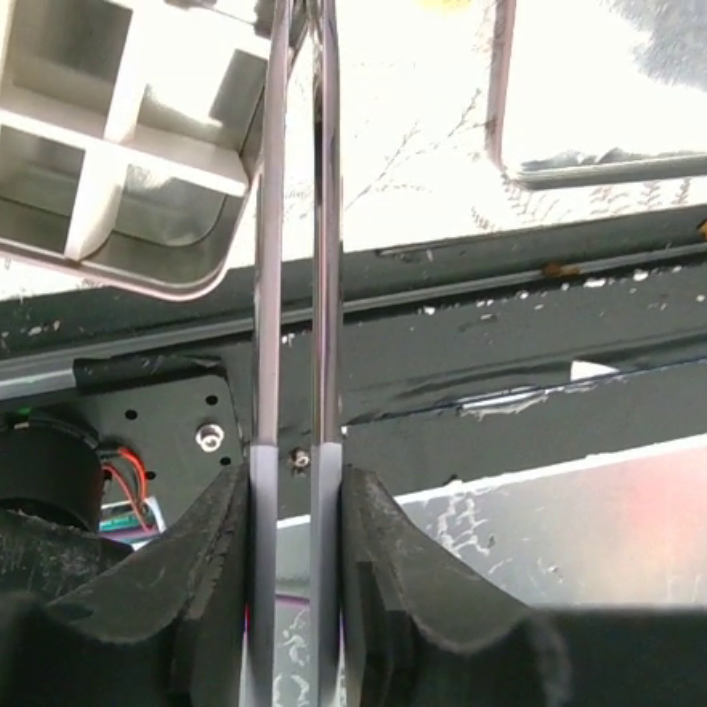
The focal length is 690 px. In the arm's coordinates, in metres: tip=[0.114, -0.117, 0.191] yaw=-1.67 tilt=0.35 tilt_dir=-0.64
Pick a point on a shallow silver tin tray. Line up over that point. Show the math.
Shallow silver tin tray: at (654, 88)
Spot straight below the gripper: (228, 213)
Gap right in the picture ~ 0.190 m
Gap up in the picture ~ 0.046 m
Picture right, in the arm's axes = (cos(yaw), sin(yaw)) = (cos(-1.67), sin(-1.67)) = (-0.099, -0.995)
Picture up, in the arm's axes = (-sin(yaw), cos(yaw)) = (0.995, -0.099)
Move = gap right * picture right + gap up * picture up = 0.190 * (-0.099, -0.995) + 0.046 * (0.995, -0.099) = (0.027, -0.194) m
Target = tip + move = (0.114, -0.117) + (0.027, -0.194) = (0.141, -0.311) m
Length of the move = sqrt(0.027**2 + (-0.194)**2) = 0.196 m
Already lined up (within 0.02 m)? 0.196 >= 0.02, so no
